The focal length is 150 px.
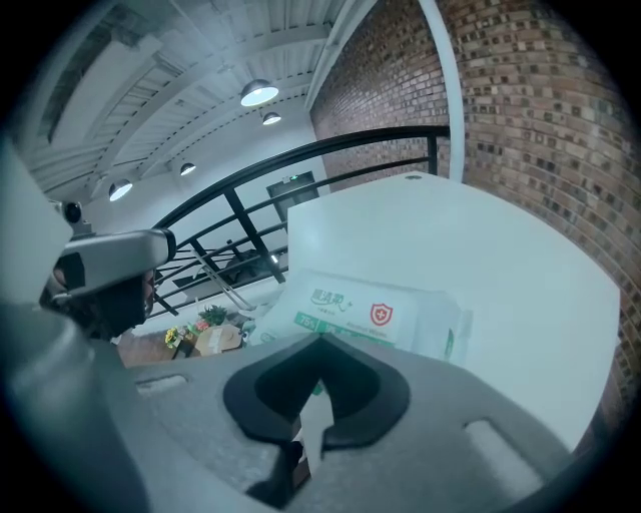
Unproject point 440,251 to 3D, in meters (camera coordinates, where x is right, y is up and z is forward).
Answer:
(0.196, 0.010, 0.213)

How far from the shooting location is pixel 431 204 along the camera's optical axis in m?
0.32

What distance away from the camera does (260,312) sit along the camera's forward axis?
0.91m

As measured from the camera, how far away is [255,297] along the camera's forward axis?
4.133ft

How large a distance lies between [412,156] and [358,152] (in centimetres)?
146.8

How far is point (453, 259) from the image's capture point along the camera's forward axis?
0.19m

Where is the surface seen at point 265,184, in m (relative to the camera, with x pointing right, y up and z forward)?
(-2.163, 2.830, 5.324)

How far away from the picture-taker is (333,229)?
360 millimetres

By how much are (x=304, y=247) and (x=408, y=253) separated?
208 millimetres

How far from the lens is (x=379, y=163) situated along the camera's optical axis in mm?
1906

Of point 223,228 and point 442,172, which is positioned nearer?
point 442,172

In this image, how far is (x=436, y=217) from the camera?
0.28 meters

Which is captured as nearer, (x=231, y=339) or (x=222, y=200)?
(x=231, y=339)

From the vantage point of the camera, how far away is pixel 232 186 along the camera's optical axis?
767 millimetres

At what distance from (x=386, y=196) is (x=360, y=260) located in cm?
27.9

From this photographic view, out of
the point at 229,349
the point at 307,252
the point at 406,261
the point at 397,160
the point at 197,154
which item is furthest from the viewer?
the point at 197,154

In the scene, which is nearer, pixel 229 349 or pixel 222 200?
pixel 229 349

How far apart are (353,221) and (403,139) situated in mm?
1654

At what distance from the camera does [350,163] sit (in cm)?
296.0

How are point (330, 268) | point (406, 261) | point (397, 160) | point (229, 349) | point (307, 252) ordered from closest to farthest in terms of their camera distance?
1. point (406, 261)
2. point (330, 268)
3. point (307, 252)
4. point (229, 349)
5. point (397, 160)

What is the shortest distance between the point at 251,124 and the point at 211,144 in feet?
5.02

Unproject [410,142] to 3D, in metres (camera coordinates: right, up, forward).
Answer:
(0.889, 1.160, 1.174)

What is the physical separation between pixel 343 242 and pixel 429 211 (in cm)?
22.1
